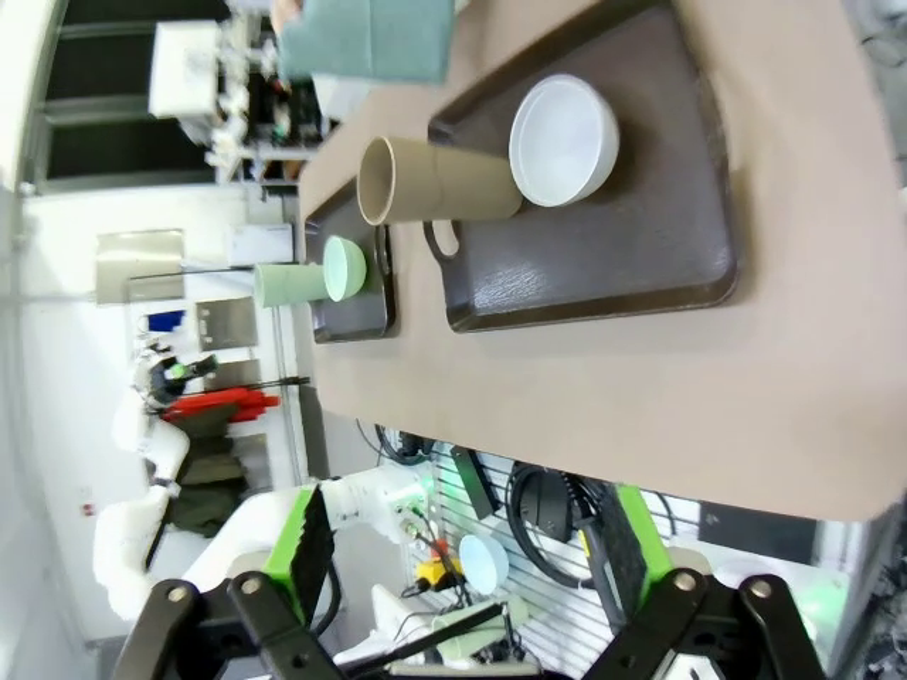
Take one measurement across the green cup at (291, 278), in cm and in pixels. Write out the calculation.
Real span ≈ 7.4 cm
Endpoints: (291, 265), (291, 303)
Span in pixels = 303 − 265 = 38 px
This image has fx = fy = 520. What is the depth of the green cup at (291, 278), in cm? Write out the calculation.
Distance from the camera = focal length × real span / span in pixels = 520 × 7.4 / 38 = 101.3 cm
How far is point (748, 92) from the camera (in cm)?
31.1
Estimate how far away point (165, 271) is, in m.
3.86
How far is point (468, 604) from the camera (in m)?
0.96
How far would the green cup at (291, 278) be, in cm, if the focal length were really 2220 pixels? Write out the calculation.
Distance from the camera = focal length × real span / span in pixels = 2220 × 7.4 / 38 = 432.3 cm
